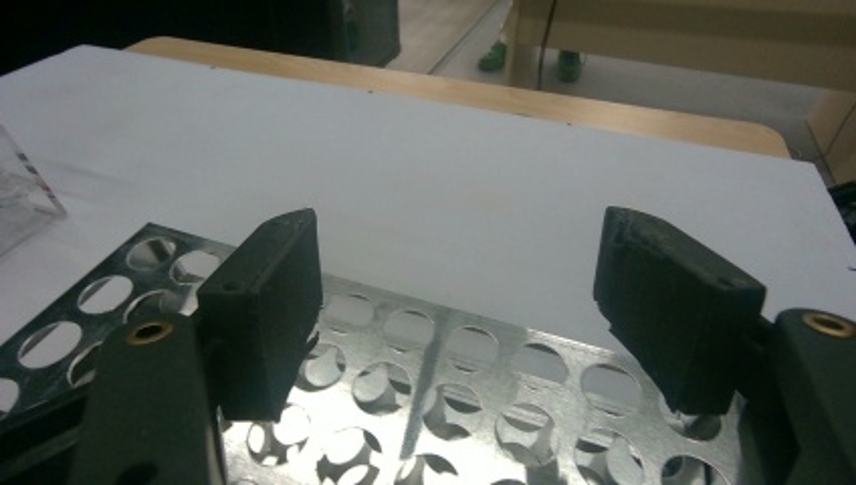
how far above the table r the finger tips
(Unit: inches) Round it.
5
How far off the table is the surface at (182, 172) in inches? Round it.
0
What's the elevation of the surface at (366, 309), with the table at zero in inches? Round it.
3
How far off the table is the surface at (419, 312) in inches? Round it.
3
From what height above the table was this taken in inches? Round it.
8
